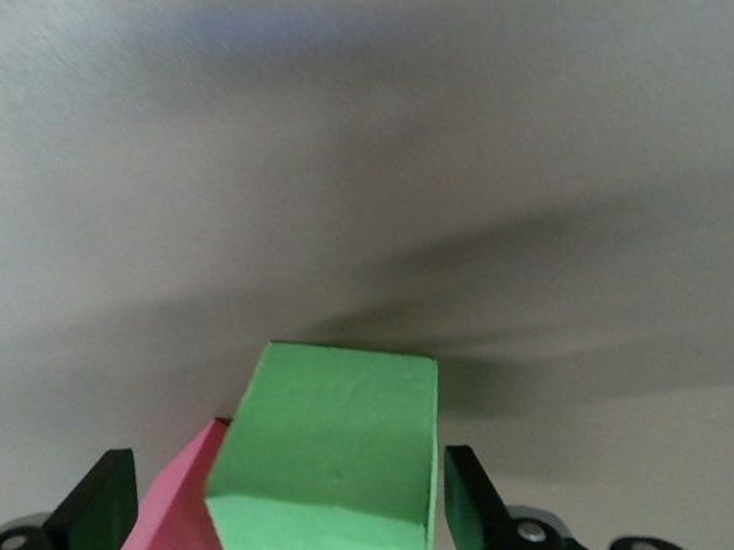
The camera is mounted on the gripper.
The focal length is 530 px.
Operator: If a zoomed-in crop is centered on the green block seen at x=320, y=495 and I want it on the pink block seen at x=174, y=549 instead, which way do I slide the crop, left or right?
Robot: Left.
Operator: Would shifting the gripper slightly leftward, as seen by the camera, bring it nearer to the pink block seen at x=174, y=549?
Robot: Yes.
